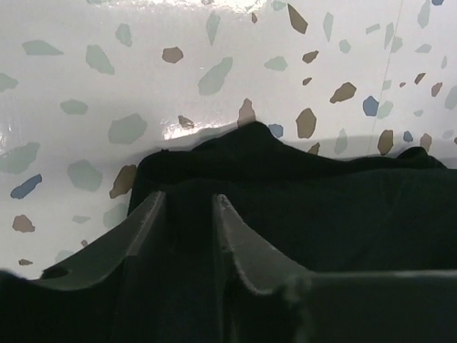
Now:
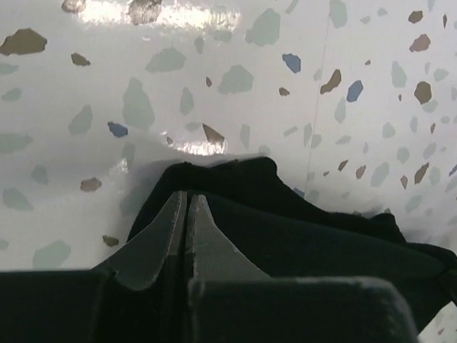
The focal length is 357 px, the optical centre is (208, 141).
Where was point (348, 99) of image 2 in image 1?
[434, 2]
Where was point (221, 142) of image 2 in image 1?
[304, 30]
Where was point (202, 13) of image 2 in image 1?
out of view
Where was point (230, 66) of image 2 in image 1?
out of view
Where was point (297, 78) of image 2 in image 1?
out of view
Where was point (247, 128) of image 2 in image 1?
[331, 18]
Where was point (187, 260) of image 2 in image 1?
on the gripper
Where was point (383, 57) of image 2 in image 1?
out of view
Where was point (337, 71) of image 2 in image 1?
out of view
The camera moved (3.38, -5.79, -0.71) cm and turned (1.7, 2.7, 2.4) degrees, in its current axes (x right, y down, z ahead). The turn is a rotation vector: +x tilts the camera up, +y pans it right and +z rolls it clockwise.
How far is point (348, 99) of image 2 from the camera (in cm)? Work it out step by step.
Same point in image 1: (434, 2)
Lens distortion: small
With the camera's turn undone = (434, 2) rotated by (-1.7, -2.7, -2.4) degrees = (403, 9)
Parallax in y = 9 − 99 = -90 px
Pixels from centre = 9 − 141 = -132 px
Depth = (focal length × move down − pixels from centre × move ahead) / parallax = (357 × (-5.79) − (-132) × (-0.71)) / (-90) = (-2067.03 − 93.72) / (-90) = -2160.75 / (-90) = 24.0 cm
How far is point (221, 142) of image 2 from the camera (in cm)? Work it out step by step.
Same point in image 1: (304, 30)
Lens distortion: small
With the camera's turn undone = (304, 30) rotated by (-1.7, -2.7, -2.4) degrees = (281, 39)
Parallax in y = 39 − 142 = -103 px
Pixels from centre = 39 − 141 = -102 px
Depth = (focal length × move down − pixels from centre × move ahead) / parallax = (357 × (-5.79) − (-102) × (-0.71)) / (-103) = (-2067.03 − 72.42) / (-103) = -2139.45 / (-103) = 20.8 cm
